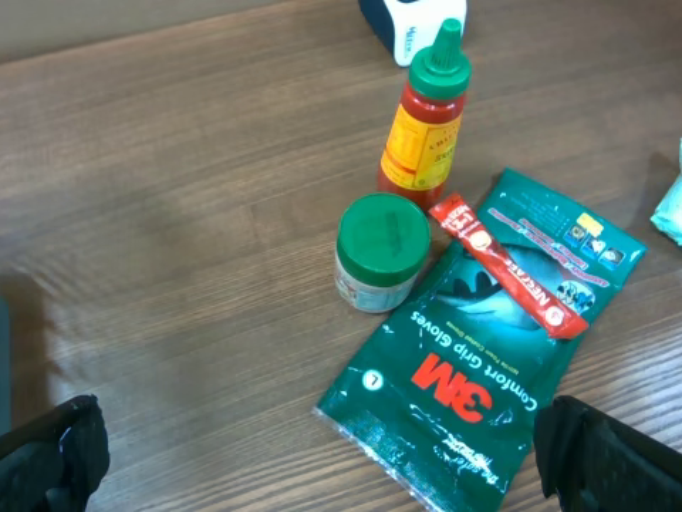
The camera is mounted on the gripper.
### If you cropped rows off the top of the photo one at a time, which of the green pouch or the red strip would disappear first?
the red strip

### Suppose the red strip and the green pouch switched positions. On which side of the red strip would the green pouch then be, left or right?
right

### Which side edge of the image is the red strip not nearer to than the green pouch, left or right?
left

